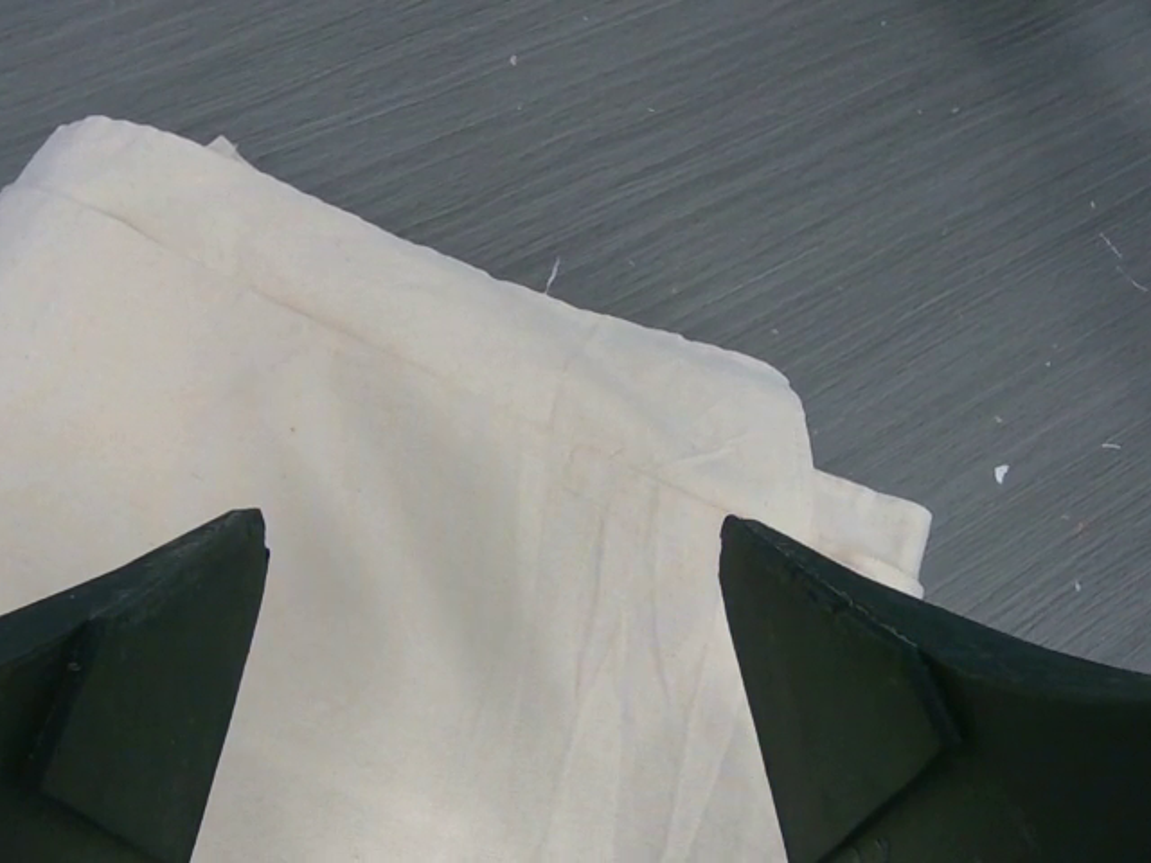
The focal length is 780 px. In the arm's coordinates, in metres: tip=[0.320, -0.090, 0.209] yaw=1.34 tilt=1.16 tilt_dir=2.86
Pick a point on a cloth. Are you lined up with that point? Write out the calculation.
Cloth: pixel (373, 414)
Spot straight below the gripper: (459, 586)
Gap right in the image ≈ -0.031 m
Gap up in the image ≈ 0.056 m
Image right, in the arm's axes = (cos(yaw), sin(yaw)) = (cos(1.34), sin(1.34)) = (0.229, 0.973)
Image up, in the arm's axes = (-sin(yaw), cos(yaw)) = (-0.973, 0.229)
Move = gap right · image right + gap up · image up = -0.031 · (0.229, 0.973) + 0.056 · (-0.973, 0.229) = (-0.062, -0.017) m
Goal = tip + move = (0.320, -0.090) + (-0.062, -0.017) = (0.258, -0.107) m
Length of the move = √((-0.062)² + (-0.017)²) = 0.064 m
Lined up (within 0.02 m)? 0.064 ≥ 0.02, so no
